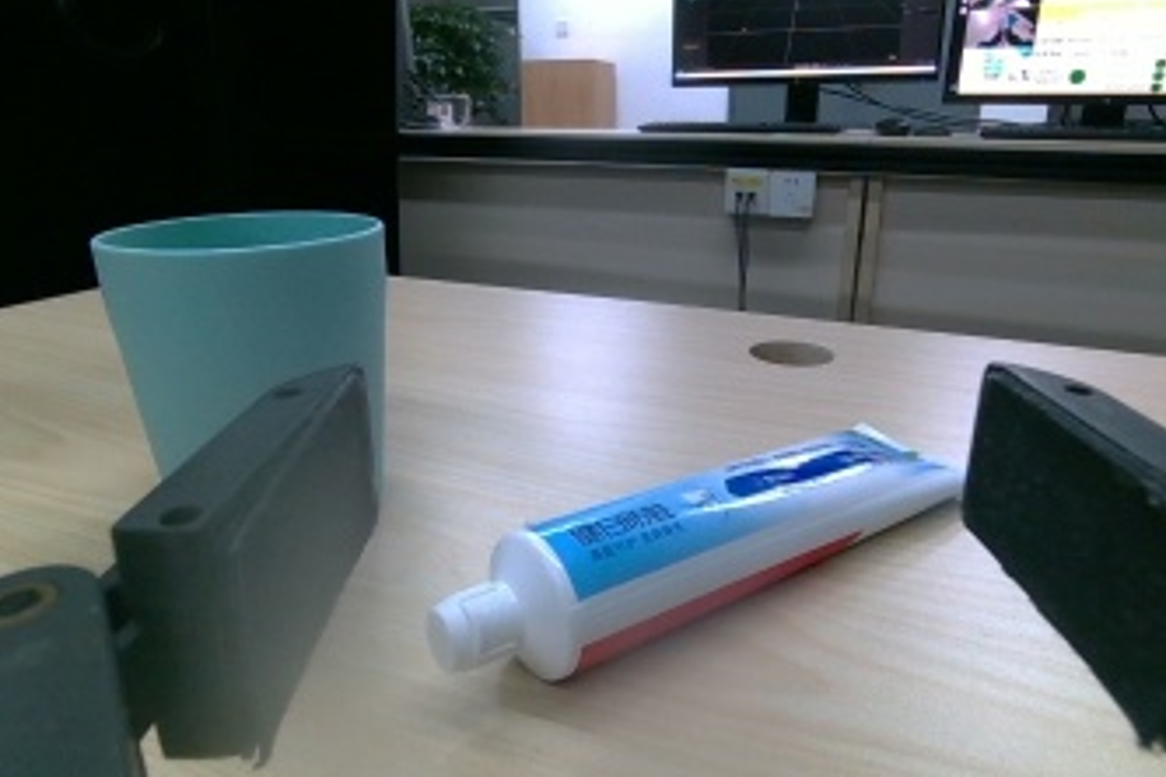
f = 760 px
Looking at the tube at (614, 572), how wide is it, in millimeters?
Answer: about 35 mm
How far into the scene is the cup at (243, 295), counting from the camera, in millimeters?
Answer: about 210 mm
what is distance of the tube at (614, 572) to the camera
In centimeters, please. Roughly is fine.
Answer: about 18 cm
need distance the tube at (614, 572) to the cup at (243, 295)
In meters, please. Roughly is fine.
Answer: about 0.13 m
